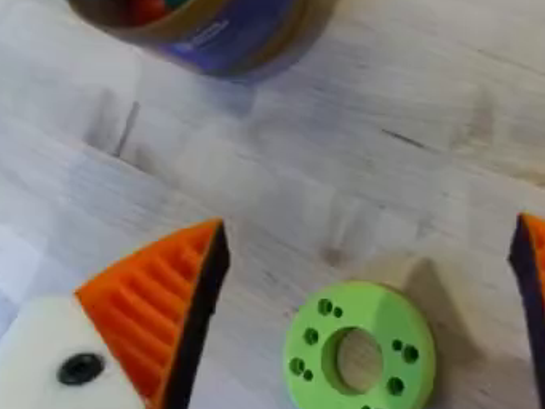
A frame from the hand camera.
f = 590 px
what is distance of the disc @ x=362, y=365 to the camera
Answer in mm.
Approximately 339 mm.

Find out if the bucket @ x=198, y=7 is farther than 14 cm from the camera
Yes.

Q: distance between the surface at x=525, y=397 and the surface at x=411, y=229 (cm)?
Approximately 11.3 cm.

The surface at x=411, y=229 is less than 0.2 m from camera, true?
No.

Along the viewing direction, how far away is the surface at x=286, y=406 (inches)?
Approximately 14.2 in.

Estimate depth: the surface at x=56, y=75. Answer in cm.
Approximately 52.8 cm.

